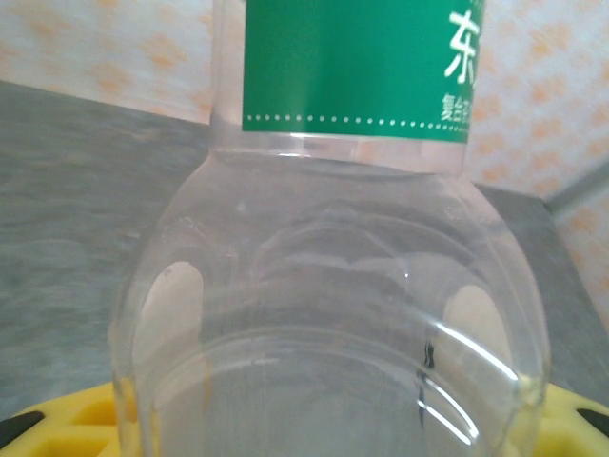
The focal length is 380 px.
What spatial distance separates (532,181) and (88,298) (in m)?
0.835

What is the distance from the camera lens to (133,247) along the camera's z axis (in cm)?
45.5

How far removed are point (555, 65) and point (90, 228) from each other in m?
0.684

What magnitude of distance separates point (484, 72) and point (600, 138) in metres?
0.315

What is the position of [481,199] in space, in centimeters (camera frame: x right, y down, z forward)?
(37.1, -6.1, 75.9)

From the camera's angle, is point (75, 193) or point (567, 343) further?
point (567, 343)

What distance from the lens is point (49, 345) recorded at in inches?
14.69

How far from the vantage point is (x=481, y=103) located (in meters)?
0.605

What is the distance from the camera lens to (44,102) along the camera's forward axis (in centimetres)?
51.5

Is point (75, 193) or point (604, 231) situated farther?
point (604, 231)

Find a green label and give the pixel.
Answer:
(343, 67)

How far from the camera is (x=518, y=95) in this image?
593 millimetres

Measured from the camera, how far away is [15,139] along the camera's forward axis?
18.59 inches

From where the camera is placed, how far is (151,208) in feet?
1.604

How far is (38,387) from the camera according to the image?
0.353 meters

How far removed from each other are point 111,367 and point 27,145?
0.307 metres

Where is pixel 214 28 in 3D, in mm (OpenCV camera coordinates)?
(-110, -260, 481)

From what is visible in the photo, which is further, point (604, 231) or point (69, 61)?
point (604, 231)
